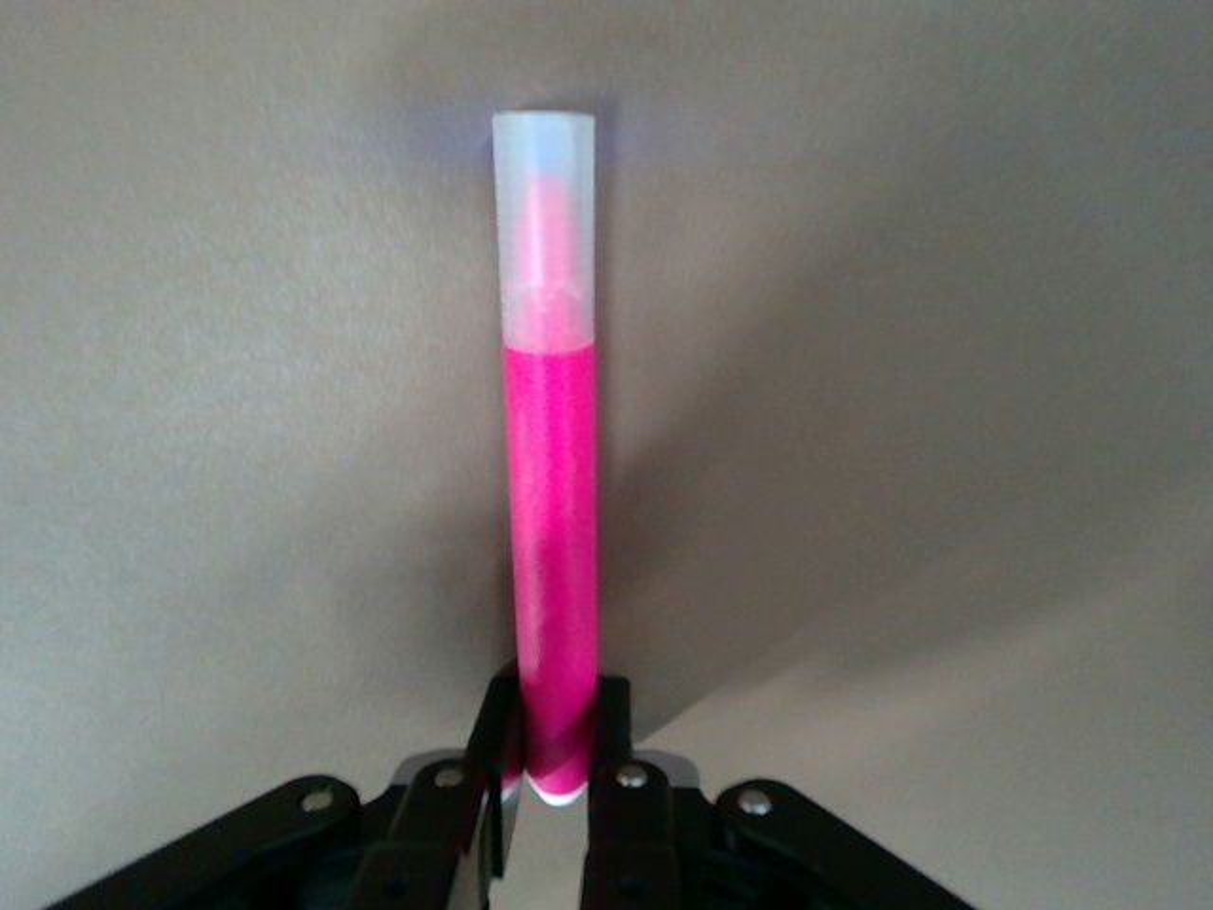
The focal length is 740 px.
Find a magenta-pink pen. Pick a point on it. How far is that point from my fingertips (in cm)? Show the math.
Where the fingertips would meet: at (563, 725), depth ≈ 16.4 cm
Magenta-pink pen: at (541, 146), depth ≈ 10.4 cm
Forward = object depth − fingertip depth = 10.4 − 16.4 = -6.0 cm
Right of the fingertips ≈ 0.1 cm
Down from the fingertips ≈ -10.4 cm
Distance = √(forward² + right² + down²) = √((-6.0)² + 0.1² + (-10.4)²) = 12.0 cm
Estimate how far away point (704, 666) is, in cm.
15.6
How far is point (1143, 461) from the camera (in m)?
0.139
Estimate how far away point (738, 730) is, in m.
0.162
